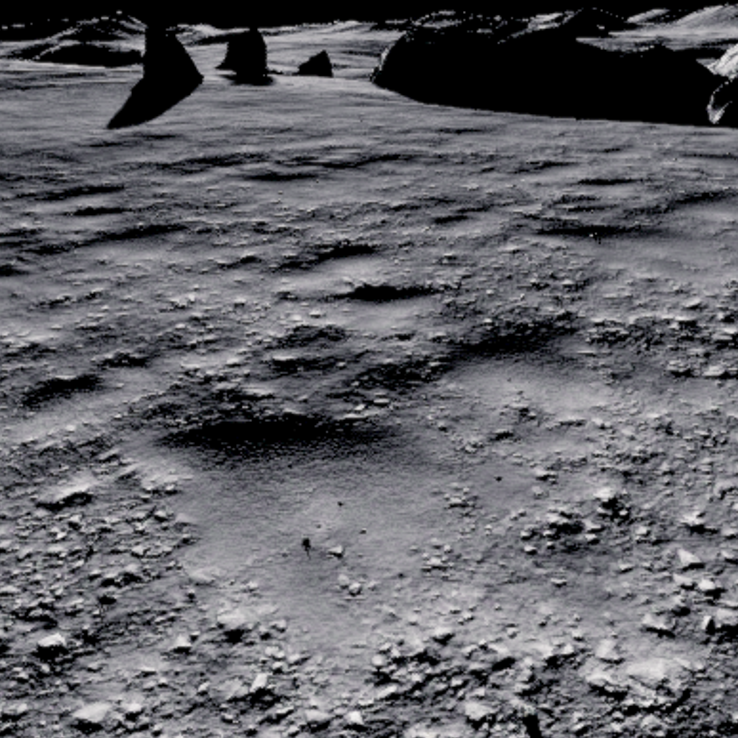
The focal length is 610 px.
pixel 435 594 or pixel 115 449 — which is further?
pixel 115 449

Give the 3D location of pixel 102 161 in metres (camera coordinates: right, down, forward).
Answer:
(-4.01, -3.06, 9.50)

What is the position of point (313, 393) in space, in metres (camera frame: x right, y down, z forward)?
(-0.31, 0.15, 3.44)

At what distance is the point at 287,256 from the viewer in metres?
5.52

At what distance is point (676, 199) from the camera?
22.1ft

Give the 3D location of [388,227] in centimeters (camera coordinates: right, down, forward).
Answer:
(18, -134, 616)

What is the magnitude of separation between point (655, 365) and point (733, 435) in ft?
2.45

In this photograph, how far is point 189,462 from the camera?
9.53ft

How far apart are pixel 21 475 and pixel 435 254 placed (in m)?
3.72

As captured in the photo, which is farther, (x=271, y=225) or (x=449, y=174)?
(x=449, y=174)

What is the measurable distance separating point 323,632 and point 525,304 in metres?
3.06

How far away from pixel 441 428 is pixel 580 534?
92 cm

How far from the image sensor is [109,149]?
1018cm

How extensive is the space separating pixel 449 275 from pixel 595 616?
334 centimetres

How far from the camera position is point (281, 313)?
14.5ft

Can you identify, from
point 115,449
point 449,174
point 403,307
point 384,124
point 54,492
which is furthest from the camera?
point 384,124

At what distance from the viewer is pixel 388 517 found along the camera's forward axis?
8.26 ft

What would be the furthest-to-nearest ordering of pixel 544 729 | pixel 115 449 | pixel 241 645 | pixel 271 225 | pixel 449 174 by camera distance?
pixel 449 174, pixel 271 225, pixel 115 449, pixel 241 645, pixel 544 729

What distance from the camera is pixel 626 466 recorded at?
9.13ft

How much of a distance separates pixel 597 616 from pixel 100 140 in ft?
37.3

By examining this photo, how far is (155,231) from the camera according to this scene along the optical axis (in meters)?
6.31

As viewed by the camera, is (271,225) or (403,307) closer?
(403,307)

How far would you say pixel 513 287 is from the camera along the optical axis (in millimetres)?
4737
